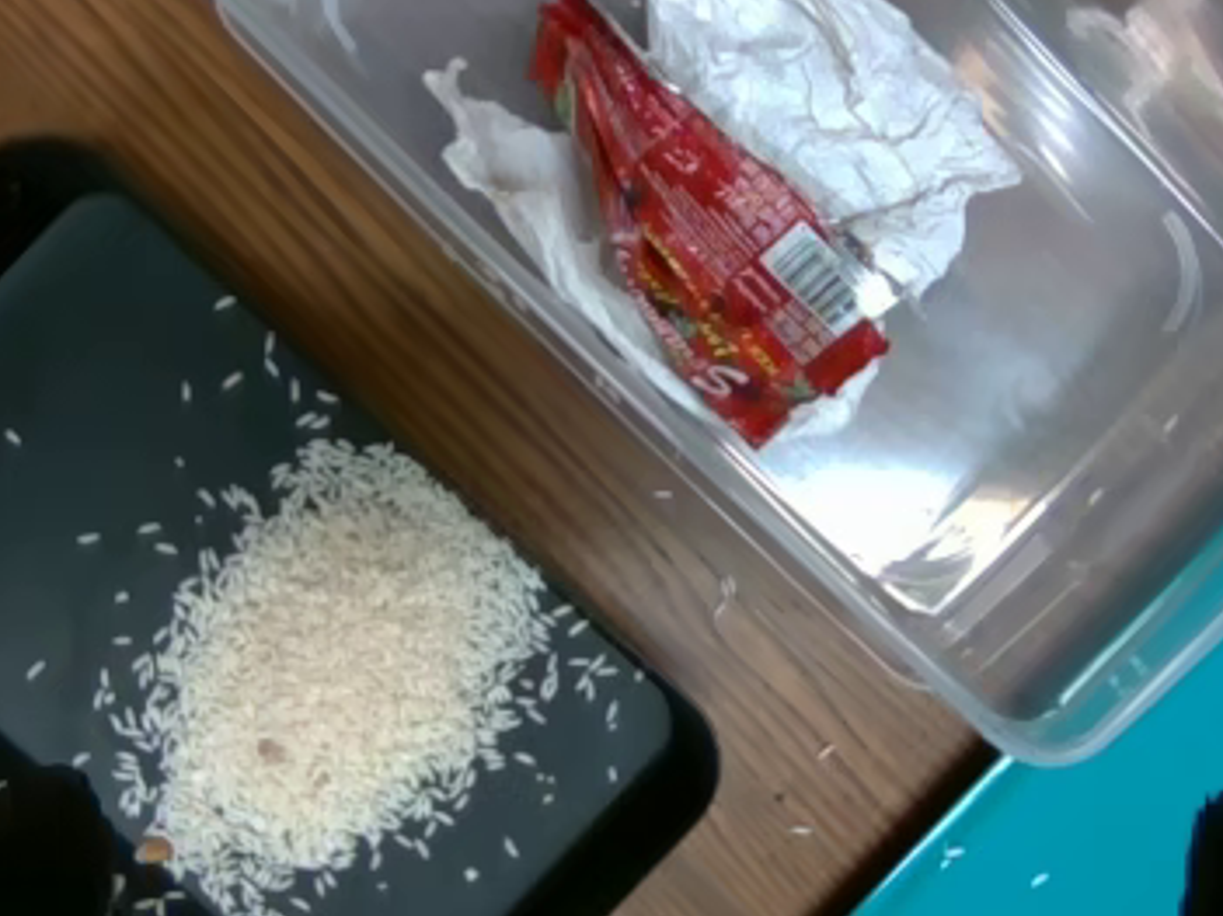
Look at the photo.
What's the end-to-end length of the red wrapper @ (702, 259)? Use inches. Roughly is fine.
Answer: approx. 5 in
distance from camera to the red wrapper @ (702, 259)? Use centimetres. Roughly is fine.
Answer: approx. 31 cm
